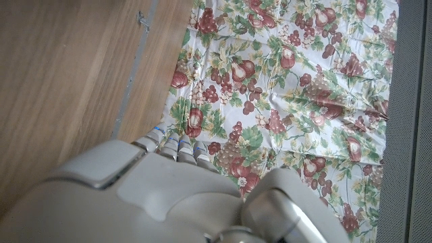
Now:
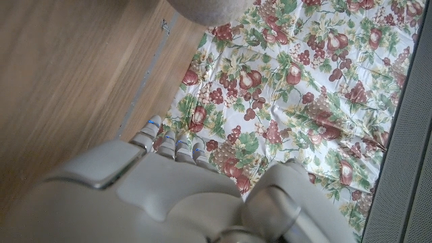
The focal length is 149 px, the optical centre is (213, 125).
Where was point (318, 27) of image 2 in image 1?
[303, 4]
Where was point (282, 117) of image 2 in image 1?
[282, 104]
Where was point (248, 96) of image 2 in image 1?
[244, 88]
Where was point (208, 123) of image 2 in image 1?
[207, 124]
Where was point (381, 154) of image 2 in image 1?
[384, 123]
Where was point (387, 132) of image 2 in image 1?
[387, 100]
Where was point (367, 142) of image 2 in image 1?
[370, 114]
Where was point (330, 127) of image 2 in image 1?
[331, 106]
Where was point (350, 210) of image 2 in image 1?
[364, 186]
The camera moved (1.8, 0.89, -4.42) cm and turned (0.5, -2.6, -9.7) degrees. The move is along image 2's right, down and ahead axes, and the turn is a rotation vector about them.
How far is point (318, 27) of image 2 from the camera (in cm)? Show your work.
Same point in image 1: (303, 4)
Lens distortion: small, but non-square pixels can throw off triangulation
Depth by eye ≈ 63.8 cm
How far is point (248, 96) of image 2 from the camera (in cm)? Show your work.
Same point in image 1: (244, 88)
Lens distortion: small
With the camera's turn undone = (244, 88) rotated by (-0.5, 2.6, 9.7) degrees = (257, 95)
Shift in x = 257 - 248 = 9 px, too small to triangulate
Depth by eye ≈ 60.5 cm
